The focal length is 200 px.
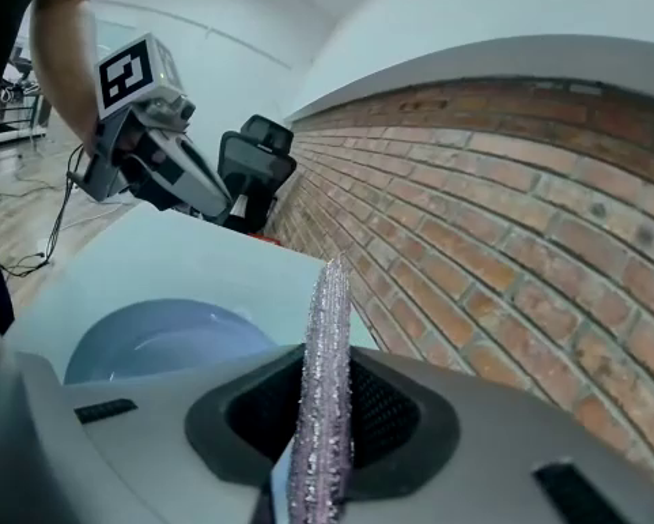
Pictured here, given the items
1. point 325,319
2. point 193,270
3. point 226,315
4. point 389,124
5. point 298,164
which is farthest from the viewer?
point 298,164

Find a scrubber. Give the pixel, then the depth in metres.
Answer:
(322, 422), 0.063 metres

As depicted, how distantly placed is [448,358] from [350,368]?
33.0 centimetres

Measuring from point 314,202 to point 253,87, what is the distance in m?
2.400

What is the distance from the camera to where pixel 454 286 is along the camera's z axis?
1.131 ft

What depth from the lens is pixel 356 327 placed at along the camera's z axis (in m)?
0.468

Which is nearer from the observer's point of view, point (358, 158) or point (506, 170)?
point (506, 170)

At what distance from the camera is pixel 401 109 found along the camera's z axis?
0.592m

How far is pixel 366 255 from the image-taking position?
0.571m

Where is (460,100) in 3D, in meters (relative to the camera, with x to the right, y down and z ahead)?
(0.352, -0.418, 0.394)

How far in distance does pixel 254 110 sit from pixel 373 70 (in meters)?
2.402

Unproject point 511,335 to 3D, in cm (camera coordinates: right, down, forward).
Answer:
(27.6, 11.5, 24.3)

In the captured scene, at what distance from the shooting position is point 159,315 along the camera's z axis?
8.59 inches

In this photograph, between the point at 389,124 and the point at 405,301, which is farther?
the point at 389,124

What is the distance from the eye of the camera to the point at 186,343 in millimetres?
226

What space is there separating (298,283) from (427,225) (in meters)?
0.331

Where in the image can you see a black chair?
[256, 162]

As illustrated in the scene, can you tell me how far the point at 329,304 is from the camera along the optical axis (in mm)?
103

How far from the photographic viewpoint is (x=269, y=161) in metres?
1.203
